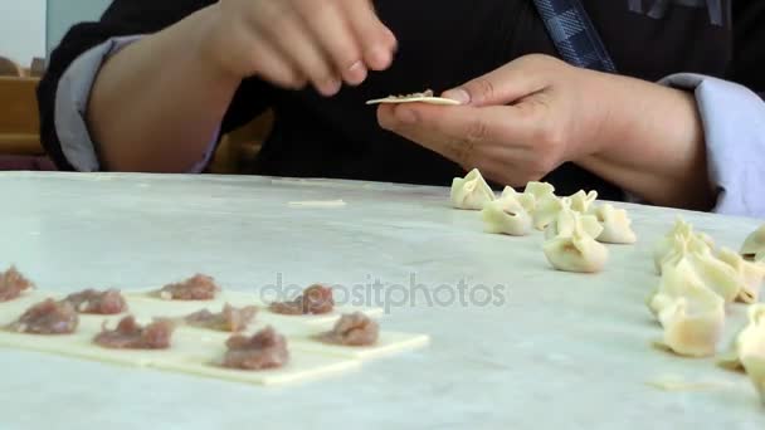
Prompt: distance camera the meat filling portion at pixel (136, 335)
Use cm.
Response: Around 71.7 cm.

Prompt: how long is the thing, the meat filling portion at pixel (136, 335)
Use cm.
Response: It's 3.7 cm long.

